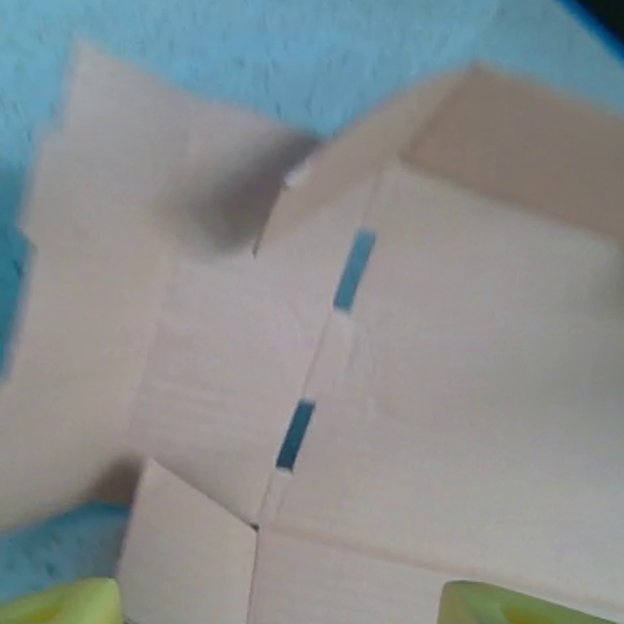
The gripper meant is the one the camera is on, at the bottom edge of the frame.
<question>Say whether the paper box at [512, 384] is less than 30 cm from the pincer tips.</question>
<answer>yes</answer>
